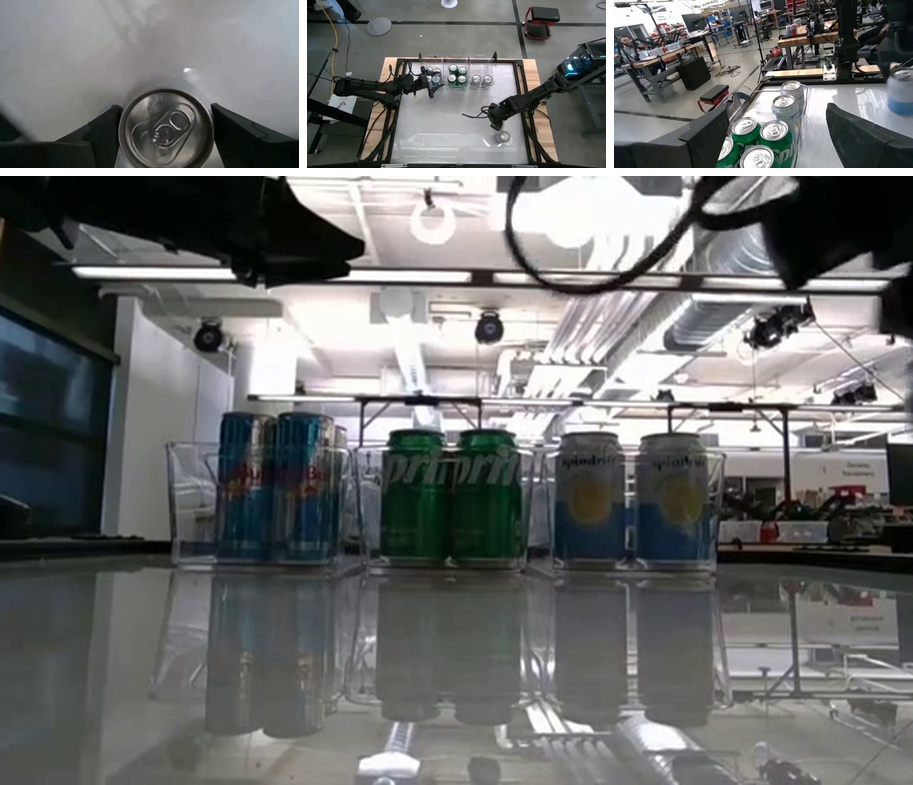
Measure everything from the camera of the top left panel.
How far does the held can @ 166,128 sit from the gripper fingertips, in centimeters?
1.6 centimeters
